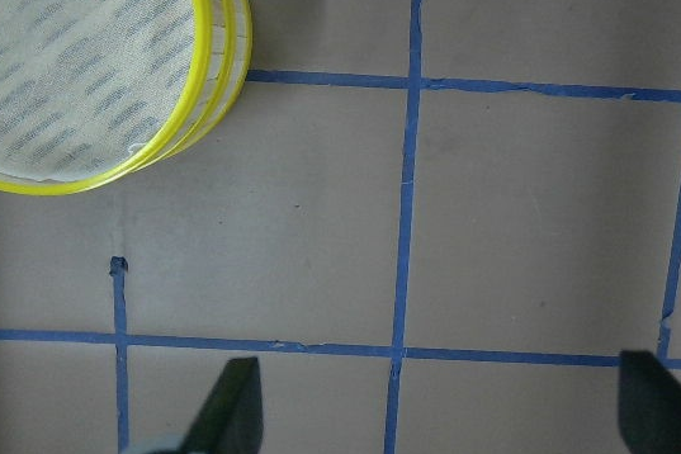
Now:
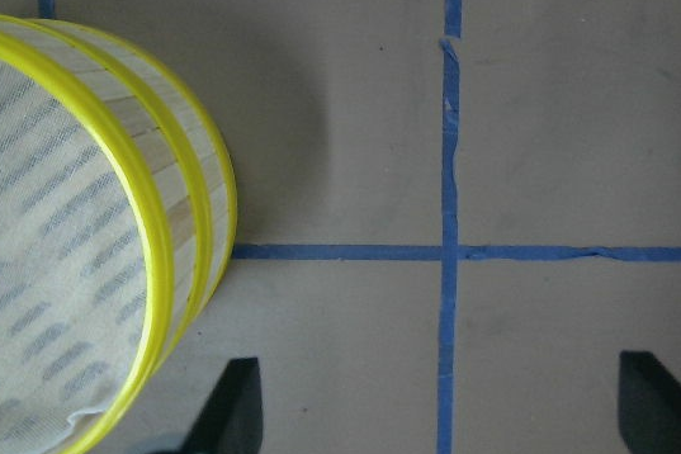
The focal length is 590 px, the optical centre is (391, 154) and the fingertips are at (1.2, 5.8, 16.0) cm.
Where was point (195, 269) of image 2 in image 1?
[224, 54]
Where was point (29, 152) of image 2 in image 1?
out of view
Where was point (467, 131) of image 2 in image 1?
out of view
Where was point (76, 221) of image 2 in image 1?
[142, 8]
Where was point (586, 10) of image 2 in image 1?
out of view
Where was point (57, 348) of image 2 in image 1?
[121, 104]
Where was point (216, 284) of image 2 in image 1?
[234, 96]
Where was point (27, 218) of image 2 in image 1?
[106, 4]
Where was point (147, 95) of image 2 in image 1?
out of view
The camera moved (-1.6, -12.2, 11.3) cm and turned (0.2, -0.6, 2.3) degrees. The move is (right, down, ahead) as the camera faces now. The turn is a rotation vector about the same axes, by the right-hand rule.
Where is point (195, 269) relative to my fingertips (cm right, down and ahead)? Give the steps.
Same point in image 1: (224, 54)
Lens distortion: small
Corrected for the turn = (224, 54) rotated by (-0.2, 0.6, -2.3) degrees = (227, 63)
Parallax in y = 63 - 269 = -206 px
Pixels from centre = 63 - 154 = -91 px
Depth = (focal length × move down - pixels from centre × move ahead) / parallax = (590 × (-12.2) - (-91) × 11.3) / (-206) = (-7198 - (-1028.3)) / (-206) = -6169.7 / (-206) = 29.9 cm
Right of the camera = (x - centre x) × depth / focal length = (195 - 391) × 29.9 / 590 = -9.9 cm
Down from the camera = (y - centre y) × depth / focal length = (269 - 154) × 29.9 / 590 = 5.8 cm
From the fingertips = (right, down, depth) - fingertips = (-9.9, 5.8, 29.9) - (1.2, 5.8, 16.0) = (-11.1, 0.0, 13.9) cm
Between the fingers? no
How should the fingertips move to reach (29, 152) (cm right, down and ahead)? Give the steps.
Same point in image 1: out of view, so can't triangulate
Depth ≈ 27.7 cm
Right of the camera = (x - centre x) × depth / focal length = (29 - 391) × 27.7 / 590 = -17.0 cm
Down from the camera = (y - centre y) × depth / focal length = (152 - 154) × 27.7 / 590 = -0.1 cm
From the fingertips = (right, down, depth) - fingertips = (-17.0, -0.1, 27.7) - (1.2, 5.8, 16.0) = (-18.2, -5.9, 11.7) cm
Between the fingers? no
